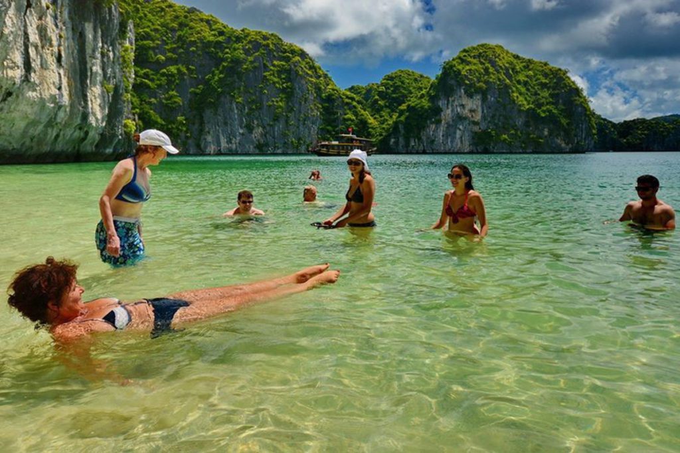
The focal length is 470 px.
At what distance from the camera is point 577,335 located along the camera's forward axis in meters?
3.91

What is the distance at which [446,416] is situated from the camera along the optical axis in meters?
2.77

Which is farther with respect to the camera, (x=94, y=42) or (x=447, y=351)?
(x=94, y=42)

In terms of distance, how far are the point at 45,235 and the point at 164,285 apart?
15.3 feet

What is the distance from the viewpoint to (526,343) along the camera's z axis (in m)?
3.75

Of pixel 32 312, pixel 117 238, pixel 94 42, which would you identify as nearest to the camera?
pixel 32 312

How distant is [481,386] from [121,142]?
185 feet

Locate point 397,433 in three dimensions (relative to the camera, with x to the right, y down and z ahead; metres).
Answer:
(0.32, 1.15, 2.60)

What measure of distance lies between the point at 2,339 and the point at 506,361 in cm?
412

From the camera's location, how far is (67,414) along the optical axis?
2.79 m

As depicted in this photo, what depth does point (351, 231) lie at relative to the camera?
29.8ft

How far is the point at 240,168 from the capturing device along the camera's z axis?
148 ft

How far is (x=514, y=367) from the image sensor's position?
334 cm

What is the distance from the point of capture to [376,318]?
4383mm

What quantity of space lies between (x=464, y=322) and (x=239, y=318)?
207 centimetres

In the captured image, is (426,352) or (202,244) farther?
(202,244)

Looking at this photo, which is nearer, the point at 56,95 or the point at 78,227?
the point at 78,227

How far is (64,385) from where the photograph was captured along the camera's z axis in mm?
3146

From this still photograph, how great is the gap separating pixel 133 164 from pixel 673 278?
6.43 m

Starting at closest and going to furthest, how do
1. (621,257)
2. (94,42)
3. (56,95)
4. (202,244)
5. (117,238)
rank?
1. (117,238)
2. (621,257)
3. (202,244)
4. (56,95)
5. (94,42)

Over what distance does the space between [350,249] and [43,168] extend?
109ft

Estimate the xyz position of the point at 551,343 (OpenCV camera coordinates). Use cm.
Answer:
(170, 94, 376)

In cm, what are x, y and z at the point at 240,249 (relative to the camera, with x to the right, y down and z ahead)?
(-166, 38, 785)
